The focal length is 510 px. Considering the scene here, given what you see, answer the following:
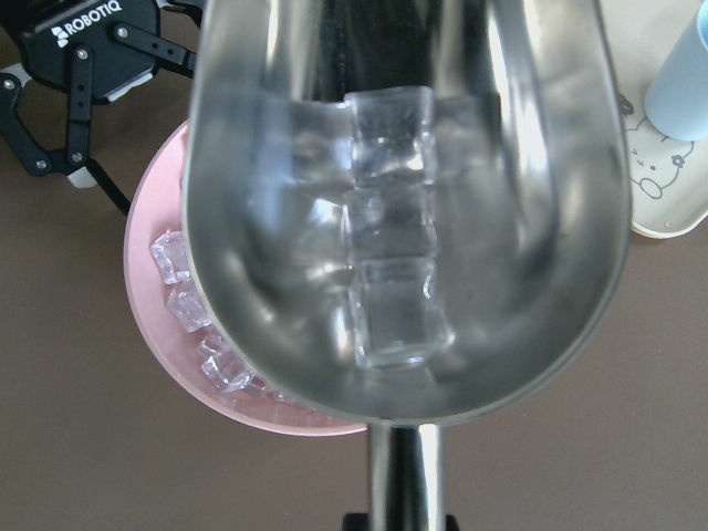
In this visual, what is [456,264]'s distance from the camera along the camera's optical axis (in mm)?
129

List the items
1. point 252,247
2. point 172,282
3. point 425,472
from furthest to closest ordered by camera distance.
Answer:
point 172,282
point 252,247
point 425,472

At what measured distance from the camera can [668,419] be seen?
0.325 metres

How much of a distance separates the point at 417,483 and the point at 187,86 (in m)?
0.377

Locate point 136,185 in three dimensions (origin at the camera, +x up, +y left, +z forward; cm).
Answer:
(5.8, 16.0, 37.4)

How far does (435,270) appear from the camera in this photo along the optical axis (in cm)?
12.7

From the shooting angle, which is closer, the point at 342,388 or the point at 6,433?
the point at 342,388

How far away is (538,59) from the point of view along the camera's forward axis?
0.132m

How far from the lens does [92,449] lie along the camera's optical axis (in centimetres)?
31.8

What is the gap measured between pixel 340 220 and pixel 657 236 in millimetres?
302

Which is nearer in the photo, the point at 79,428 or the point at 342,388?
the point at 342,388

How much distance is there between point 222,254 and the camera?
11.7 cm

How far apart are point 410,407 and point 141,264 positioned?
0.654 ft

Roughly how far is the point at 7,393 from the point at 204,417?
0.129m

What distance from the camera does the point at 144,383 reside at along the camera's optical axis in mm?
330

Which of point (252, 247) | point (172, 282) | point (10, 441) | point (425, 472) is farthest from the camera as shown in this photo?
point (10, 441)

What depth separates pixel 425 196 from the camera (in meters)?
0.134

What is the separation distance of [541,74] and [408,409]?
0.091 meters

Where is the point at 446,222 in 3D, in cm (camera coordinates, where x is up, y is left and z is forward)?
(1.1, -2.4, 13.3)

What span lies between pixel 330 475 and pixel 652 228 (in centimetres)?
27.6

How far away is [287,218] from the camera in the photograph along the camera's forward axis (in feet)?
0.430

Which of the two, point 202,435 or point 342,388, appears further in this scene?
point 202,435

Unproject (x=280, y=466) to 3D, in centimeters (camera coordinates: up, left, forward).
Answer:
(-12.5, 4.6, 31.5)
